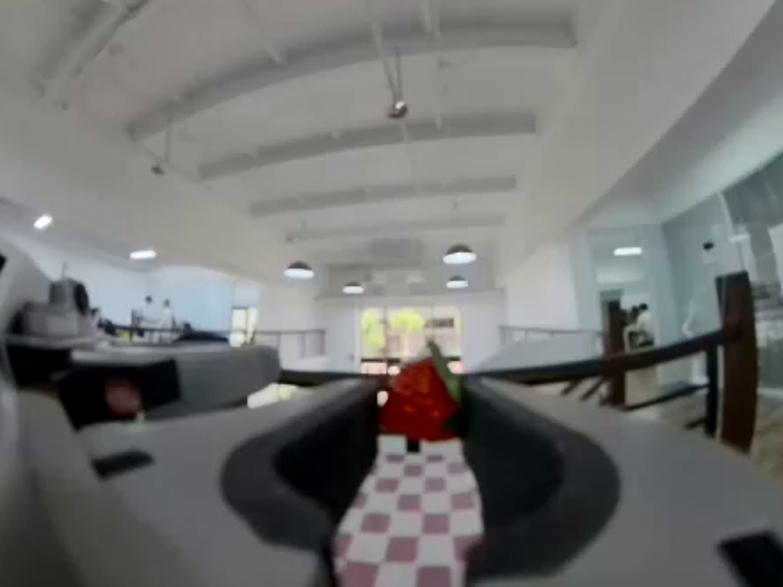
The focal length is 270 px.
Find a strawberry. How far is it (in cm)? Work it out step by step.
Pixel: (417, 410)
Edges: (388, 393), (460, 393)
Size in the image = 460 - 388 = 72 px
Real size ≈ 2.9 cm
Distance from the camera = focal length · real size / size in the image = 270 · 2.9 / 72 = 10.9 cm
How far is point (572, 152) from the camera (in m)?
2.525
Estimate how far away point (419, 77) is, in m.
2.647
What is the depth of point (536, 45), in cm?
193.6
